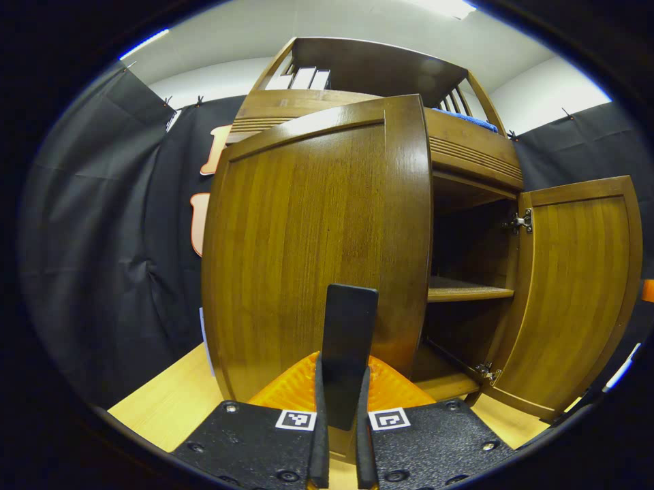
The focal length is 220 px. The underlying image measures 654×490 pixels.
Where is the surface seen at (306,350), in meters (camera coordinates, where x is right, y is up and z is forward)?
(-0.020, -0.113, 0.183)

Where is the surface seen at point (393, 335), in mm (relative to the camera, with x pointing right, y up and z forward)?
(47, -73, 138)

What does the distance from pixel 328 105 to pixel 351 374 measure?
15.56 inches

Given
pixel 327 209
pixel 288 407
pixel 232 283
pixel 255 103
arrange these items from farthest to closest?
pixel 255 103, pixel 232 283, pixel 327 209, pixel 288 407

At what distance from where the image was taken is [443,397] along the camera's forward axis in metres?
0.317

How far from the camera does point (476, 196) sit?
375mm

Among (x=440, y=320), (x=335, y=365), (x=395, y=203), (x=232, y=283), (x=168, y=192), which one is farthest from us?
(x=168, y=192)

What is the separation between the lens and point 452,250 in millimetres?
567

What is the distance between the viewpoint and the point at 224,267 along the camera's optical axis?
0.249 m

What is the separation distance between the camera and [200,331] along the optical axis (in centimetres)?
84.0

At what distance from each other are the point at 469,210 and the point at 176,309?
1263mm

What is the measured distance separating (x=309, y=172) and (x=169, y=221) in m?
0.951

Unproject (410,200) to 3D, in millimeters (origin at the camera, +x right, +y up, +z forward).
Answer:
(58, 36, 143)

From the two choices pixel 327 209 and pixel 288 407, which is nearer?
pixel 288 407

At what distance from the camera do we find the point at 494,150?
0.980 feet

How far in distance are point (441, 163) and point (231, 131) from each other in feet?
1.118

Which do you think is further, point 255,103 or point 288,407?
point 255,103

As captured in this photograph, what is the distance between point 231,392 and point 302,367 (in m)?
0.282

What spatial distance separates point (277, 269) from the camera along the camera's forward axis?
205mm

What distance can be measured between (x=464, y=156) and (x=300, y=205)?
0.310 m

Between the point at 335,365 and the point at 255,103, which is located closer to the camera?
the point at 335,365

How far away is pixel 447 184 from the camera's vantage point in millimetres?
335

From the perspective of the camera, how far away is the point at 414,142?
0.461ft
